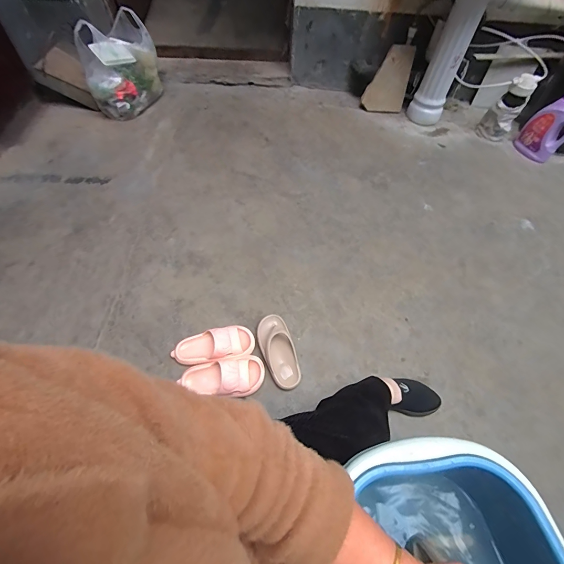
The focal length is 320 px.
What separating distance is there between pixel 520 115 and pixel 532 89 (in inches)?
6.86

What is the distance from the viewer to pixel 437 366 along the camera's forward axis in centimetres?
99.9

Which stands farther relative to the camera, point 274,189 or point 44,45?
point 44,45

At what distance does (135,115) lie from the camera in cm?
166.0

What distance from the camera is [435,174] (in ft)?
5.039

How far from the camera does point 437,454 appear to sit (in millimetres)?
444

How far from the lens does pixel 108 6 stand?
1790 mm

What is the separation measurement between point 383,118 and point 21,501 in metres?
2.100

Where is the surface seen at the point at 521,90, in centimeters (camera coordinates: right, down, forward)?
(120.3, -96.3, 158.2)

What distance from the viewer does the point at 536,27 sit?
5.404 ft

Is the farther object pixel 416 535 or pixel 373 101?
pixel 373 101

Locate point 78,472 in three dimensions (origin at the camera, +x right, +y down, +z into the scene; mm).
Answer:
(-88, 82, 136)

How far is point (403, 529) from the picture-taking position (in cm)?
47.8

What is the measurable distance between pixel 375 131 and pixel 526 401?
57.03 inches

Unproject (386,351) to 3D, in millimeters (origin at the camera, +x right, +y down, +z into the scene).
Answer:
(339, 225, 1025)

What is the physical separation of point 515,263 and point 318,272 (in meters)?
0.820

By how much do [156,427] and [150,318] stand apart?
2.883ft

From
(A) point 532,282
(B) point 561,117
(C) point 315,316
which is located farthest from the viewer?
(B) point 561,117

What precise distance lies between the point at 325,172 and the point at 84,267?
110.5 centimetres

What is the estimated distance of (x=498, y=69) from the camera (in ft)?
6.018

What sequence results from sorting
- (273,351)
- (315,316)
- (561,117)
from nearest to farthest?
1. (273,351)
2. (315,316)
3. (561,117)

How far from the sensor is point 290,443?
1.052ft

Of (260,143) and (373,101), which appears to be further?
(373,101)
